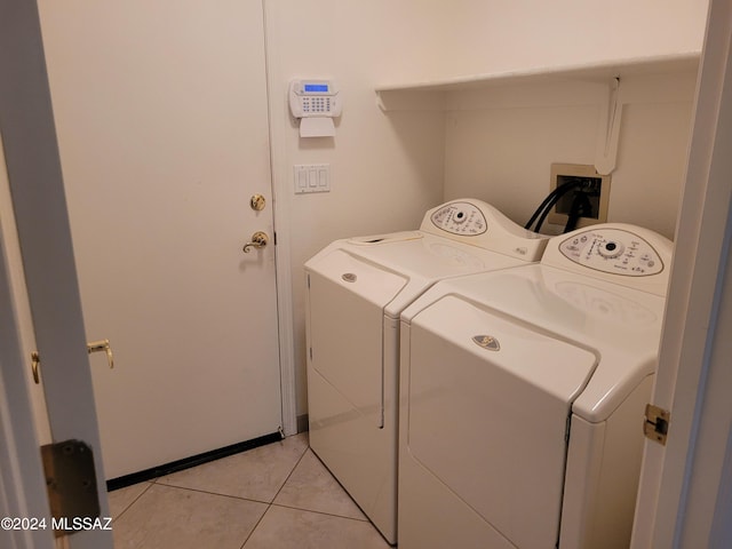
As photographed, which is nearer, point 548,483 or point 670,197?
point 548,483

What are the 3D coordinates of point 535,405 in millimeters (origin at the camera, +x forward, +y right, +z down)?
(1187, 372, 287)

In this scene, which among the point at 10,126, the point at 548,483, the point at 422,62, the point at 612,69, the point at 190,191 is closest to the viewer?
the point at 10,126

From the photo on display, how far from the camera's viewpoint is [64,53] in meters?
1.80

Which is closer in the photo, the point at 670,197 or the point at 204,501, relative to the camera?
the point at 670,197

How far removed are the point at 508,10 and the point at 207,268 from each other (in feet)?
5.29

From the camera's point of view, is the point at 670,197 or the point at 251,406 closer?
the point at 670,197

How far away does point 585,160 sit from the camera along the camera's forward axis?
1993 mm

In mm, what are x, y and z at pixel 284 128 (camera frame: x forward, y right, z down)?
(2227, -336, -599)

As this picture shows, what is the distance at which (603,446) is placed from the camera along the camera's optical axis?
1.09m

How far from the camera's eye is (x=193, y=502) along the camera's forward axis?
2162 millimetres

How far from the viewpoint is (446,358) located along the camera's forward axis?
1458mm

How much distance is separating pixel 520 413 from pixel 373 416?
745 millimetres

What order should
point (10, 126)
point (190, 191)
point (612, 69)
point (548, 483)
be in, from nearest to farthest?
point (10, 126)
point (548, 483)
point (612, 69)
point (190, 191)

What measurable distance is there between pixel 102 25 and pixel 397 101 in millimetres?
1220

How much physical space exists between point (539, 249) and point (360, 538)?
1223 millimetres

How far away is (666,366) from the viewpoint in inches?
31.4

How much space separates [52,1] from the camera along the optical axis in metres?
1.76

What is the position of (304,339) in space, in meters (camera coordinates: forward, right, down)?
(2.51, -0.28, 0.30)

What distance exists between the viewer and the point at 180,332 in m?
2.22

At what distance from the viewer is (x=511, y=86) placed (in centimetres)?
224

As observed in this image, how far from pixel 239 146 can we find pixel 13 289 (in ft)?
5.80

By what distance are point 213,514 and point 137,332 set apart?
30.2 inches
